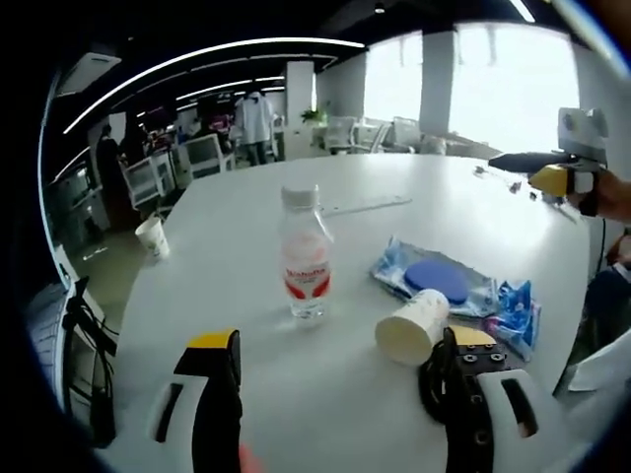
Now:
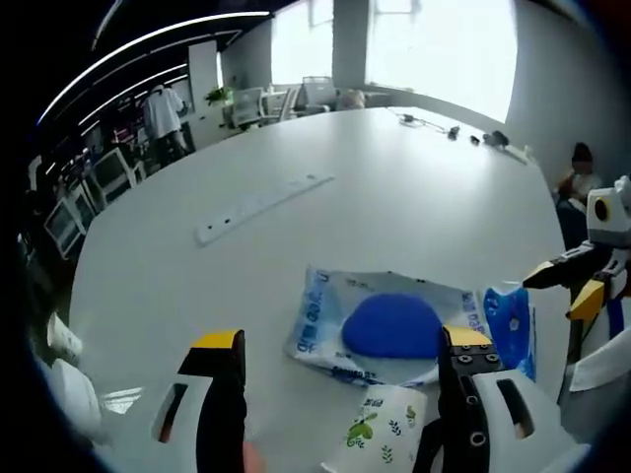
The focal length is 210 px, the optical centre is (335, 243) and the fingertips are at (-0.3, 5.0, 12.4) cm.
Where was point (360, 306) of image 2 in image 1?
[417, 263]
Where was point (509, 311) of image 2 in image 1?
[516, 300]
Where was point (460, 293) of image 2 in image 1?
[482, 276]
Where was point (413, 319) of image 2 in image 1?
[449, 283]
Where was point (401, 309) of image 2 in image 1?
[443, 274]
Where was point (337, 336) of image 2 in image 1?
[402, 274]
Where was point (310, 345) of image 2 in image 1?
[384, 272]
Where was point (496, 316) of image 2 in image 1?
[506, 299]
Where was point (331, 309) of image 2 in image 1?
[401, 262]
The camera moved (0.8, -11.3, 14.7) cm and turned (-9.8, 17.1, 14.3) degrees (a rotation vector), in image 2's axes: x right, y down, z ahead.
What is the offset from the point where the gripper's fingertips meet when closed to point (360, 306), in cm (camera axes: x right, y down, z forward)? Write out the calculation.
Same point in image 1: (417, 263)
Lens distortion: small
With the camera's turn undone = (417, 263) rotated by (9.8, -17.1, -14.3) degrees = (349, 215)
Parallax in y = 215 - 306 = -91 px
Pixels from centre = 215 - 243 = -28 px
Depth = (focal length * move down - pixels from centre * move ahead) / parallax = (210 * (-11.3) - (-28) * 14.7) / (-91) = (-2373 - (-411.6)) / (-91) = -1961.4 / (-91) = 21.6 cm
Right of the camera ~ 2.6 cm
Down from the camera ~ 6.8 cm
From the fingertips = (right, down, depth) - fingertips = (2.6, 6.8, 21.6) - (-0.3, 5.0, 12.4) = (2.9, 1.8, 9.2) cm
Is that point where the fingertips would close? no
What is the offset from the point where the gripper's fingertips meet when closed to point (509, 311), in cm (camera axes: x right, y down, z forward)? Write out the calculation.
Same point in image 1: (516, 300)
Lens distortion: too large to triangulate
Estimated depth ~ 19.1 cm
Right of the camera ~ 22.6 cm
Down from the camera ~ 9.0 cm
From the fingertips = (right, down, depth) - fingertips = (22.6, 9.0, 19.1) - (-0.3, 5.0, 12.4) = (22.9, 4.0, 6.7) cm
Is that point where the fingertips would close? no
